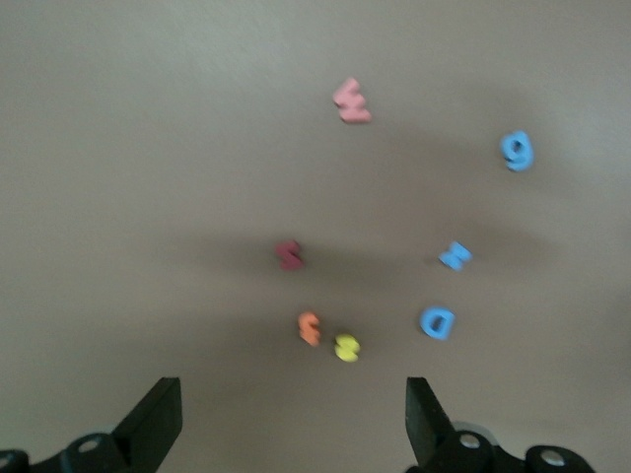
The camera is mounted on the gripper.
Compare the depth of the point at 32,209 and the point at 359,371; which is closer to the camera? -> The point at 32,209.
Which has the larger depth value, the point at 338,140 or the point at 231,439? -> The point at 231,439.
Find the depth of the point at 4,291. In millimeters, please. Roughly is fine. Write numbers in words. -> Three hundred fifty-three millimetres.
Along the viewing direction, how far away is the point at 469,222 (millimeters)? Roughly is fine. Write numbers in words. -> Three hundred eighty millimetres.
Report the point-to-point distance between the point at 469,222 and the point at 359,371. In millimeters, please. Roughly is fine. Write numbers in words. -> One hundred ninety-five millimetres.
